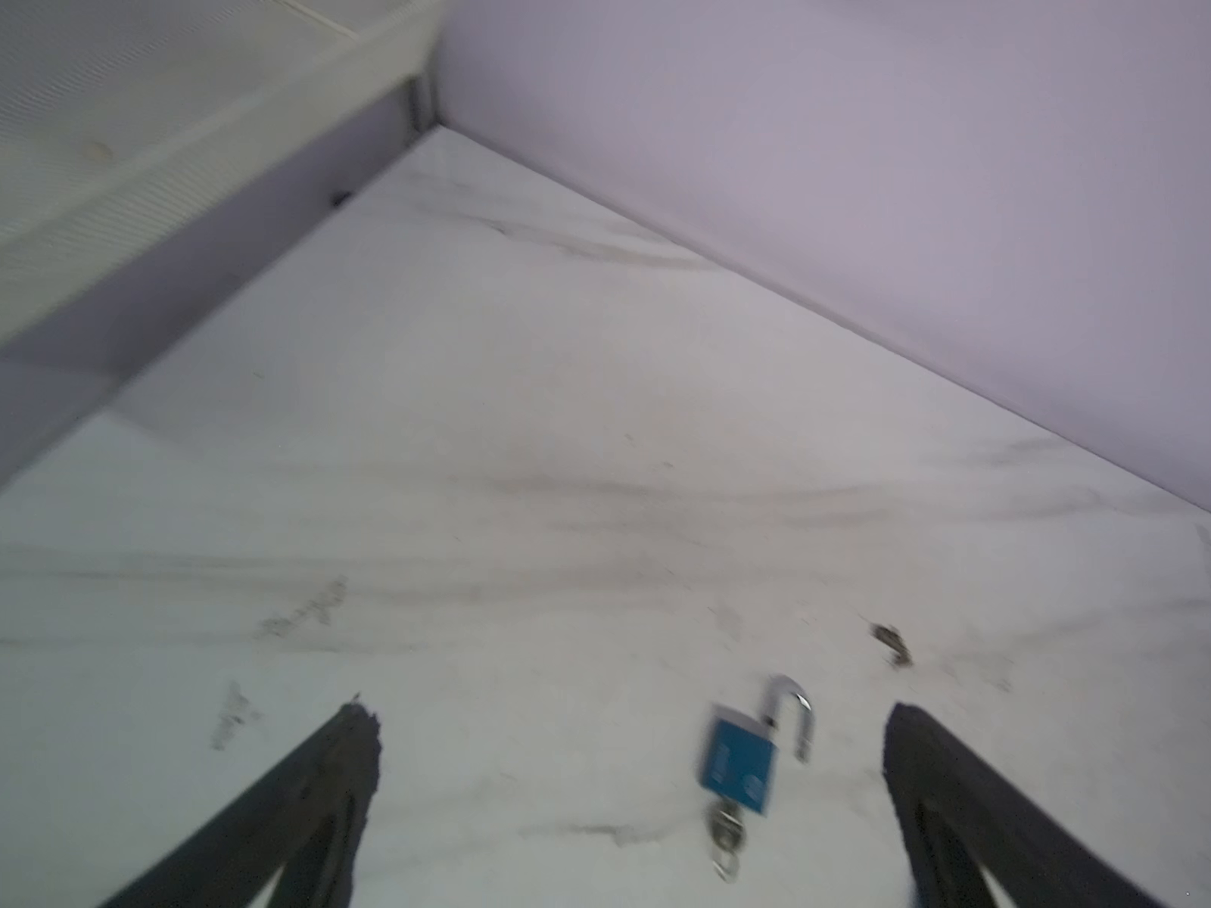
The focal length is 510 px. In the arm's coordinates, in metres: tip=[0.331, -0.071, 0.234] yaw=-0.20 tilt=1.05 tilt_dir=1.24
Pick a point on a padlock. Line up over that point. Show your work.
Padlock: at (739, 751)
Where the gripper would land: (538, 781)
Offset right in the image: about 0.112 m
Offset up in the image: about 0.012 m
Image right, in the arm's axes = (cos(yaw), sin(yaw)) = (cos(-0.20), sin(-0.20)) = (0.980, -0.199)
Image up, in the arm's axes = (-sin(yaw), cos(yaw)) = (0.199, 0.980)
Move = offset right * image right + offset up * image up = 0.112 * (0.980, -0.199) + 0.012 * (0.199, 0.980) = (0.112, -0.011) m
Goal = tip + move = (0.331, -0.071) + (0.112, -0.011) = (0.443, -0.082) m
Length of the move = sqrt(0.112^2 + (-0.011)^2) = 0.113 m
Lined up to begin with (within 0.02 m)? 0.113 >= 0.02, so no
